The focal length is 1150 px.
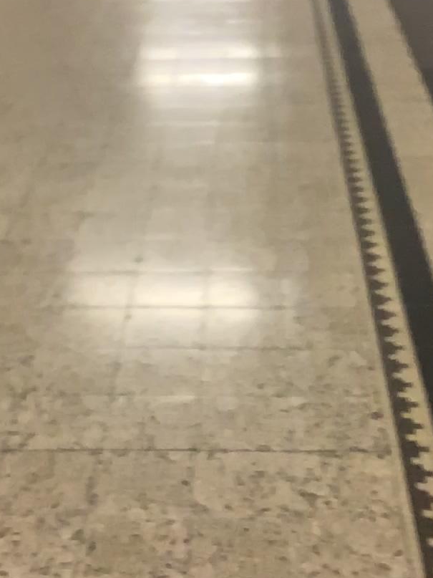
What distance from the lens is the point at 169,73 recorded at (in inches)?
181

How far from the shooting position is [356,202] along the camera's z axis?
137 inches

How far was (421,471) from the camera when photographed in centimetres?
232

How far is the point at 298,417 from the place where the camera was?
249cm

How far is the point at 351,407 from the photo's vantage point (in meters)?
2.52

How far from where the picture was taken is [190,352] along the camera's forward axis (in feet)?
8.94

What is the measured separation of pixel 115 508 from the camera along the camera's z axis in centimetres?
223

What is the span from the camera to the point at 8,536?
7.11 feet

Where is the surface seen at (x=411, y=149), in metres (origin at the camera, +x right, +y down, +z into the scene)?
(0.65, -0.47, 3.84)

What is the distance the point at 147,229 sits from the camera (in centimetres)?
332
